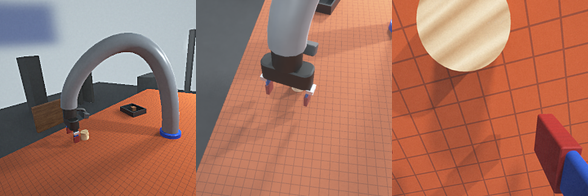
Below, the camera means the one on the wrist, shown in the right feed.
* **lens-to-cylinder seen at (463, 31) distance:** 7.4cm
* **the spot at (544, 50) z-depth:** 11.3cm
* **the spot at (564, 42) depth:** 11.2cm
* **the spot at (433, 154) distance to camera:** 14.1cm
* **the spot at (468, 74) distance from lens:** 11.7cm
